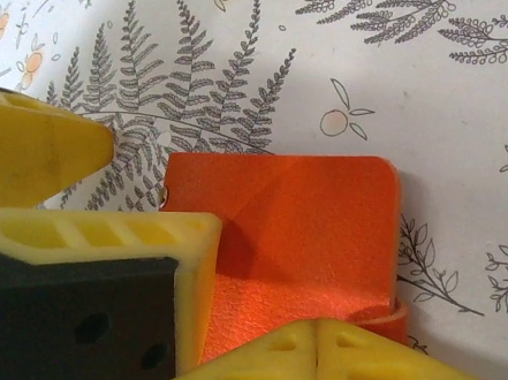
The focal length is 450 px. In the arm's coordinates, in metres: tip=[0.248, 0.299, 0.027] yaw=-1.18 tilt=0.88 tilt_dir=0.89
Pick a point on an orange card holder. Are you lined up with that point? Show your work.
Orange card holder: at (297, 227)
Spot straight below the gripper: (354, 341)
Offset right in the picture: about -0.007 m
Offset up in the picture: about 0.027 m
Picture right, in the arm's axes = (cos(yaw), sin(yaw)) = (cos(-1.18), sin(-1.18)) = (0.381, -0.925)
Picture up, in the arm's axes = (-sin(yaw), cos(yaw)) = (0.925, 0.381)
Move = offset right * picture right + offset up * picture up = -0.007 * (0.381, -0.925) + 0.027 * (0.925, 0.381) = (0.022, 0.017) m
New position = tip + move = (0.248, 0.299) + (0.022, 0.017) = (0.270, 0.316) m
Distance to move = sqrt(0.022^2 + 0.017^2) = 0.028 m
Lined up (within 0.02 m)? 0.028 >= 0.02, so no
